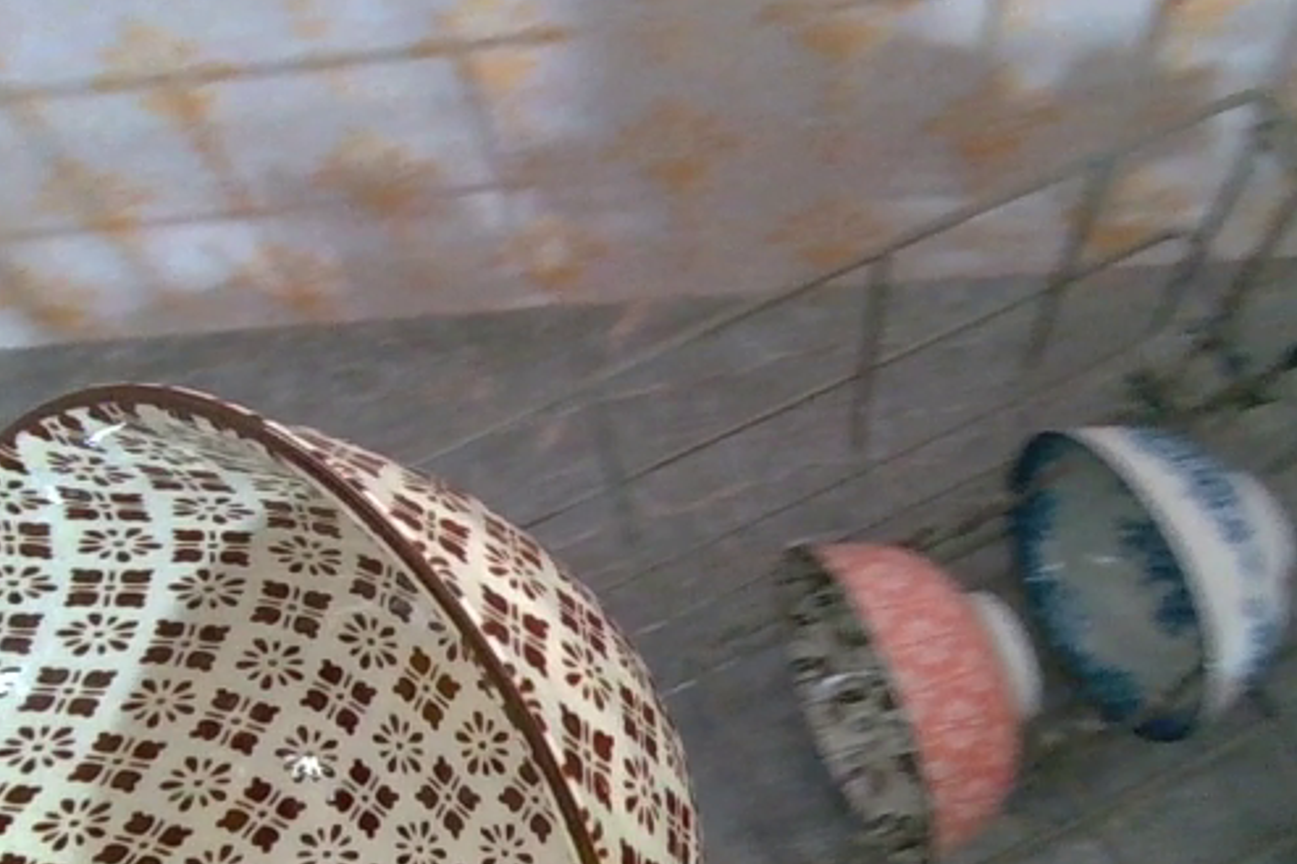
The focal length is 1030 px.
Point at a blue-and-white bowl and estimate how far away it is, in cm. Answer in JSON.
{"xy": [1164, 618], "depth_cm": 39.3}
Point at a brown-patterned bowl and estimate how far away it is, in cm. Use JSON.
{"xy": [276, 731], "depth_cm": 15.9}
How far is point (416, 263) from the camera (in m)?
0.539
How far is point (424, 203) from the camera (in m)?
0.501
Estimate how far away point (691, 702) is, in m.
0.462
